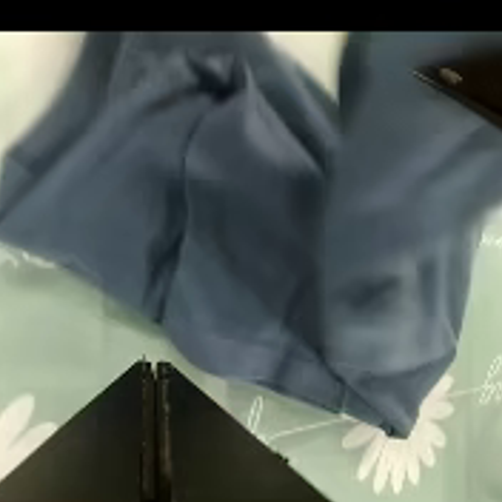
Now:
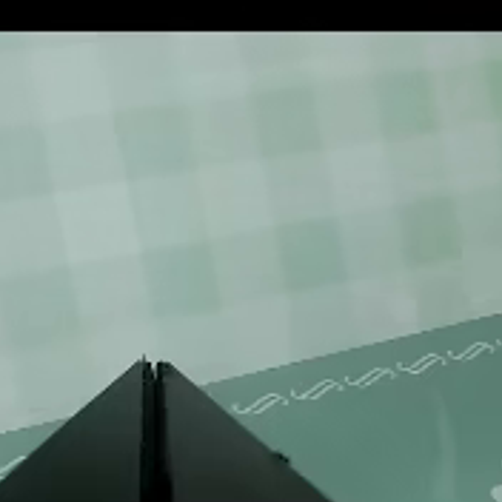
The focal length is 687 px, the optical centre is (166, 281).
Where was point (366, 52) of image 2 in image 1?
out of view
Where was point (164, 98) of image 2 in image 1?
out of view
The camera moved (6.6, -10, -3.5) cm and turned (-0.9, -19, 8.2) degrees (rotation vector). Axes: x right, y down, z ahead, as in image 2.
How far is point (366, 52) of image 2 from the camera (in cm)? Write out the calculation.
In image 1: out of view, so can't triangulate
Estimated depth ~ 40.0 cm
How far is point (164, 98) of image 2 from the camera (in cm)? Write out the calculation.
In image 1: out of view, so can't triangulate
Estimated depth ~ 37.0 cm
